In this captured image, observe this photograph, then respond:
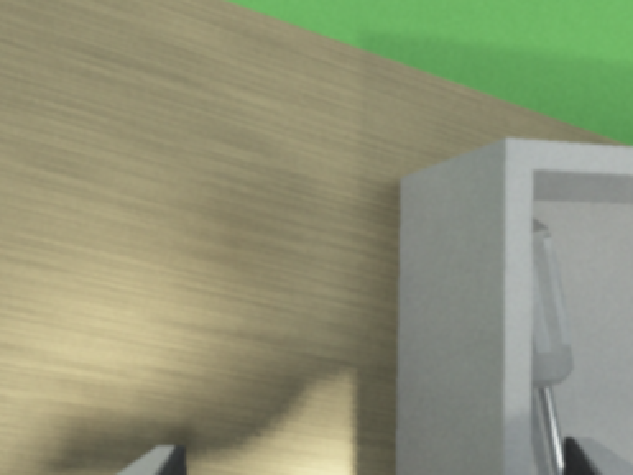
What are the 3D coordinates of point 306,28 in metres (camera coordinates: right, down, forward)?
(-0.002, -0.055, 0.141)

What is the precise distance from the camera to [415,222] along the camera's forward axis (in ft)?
0.43

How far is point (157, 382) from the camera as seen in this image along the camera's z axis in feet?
0.44

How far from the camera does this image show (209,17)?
13.7cm

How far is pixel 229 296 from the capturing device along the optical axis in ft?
0.45

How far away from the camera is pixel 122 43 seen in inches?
5.28

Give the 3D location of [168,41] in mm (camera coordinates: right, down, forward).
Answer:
(-35, -48, 135)

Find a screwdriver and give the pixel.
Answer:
(549,373)

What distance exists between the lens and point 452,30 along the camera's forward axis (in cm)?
14.6

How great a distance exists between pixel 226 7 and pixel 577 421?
147 millimetres

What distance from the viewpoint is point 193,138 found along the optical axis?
136 mm

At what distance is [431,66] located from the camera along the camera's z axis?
0.14 m
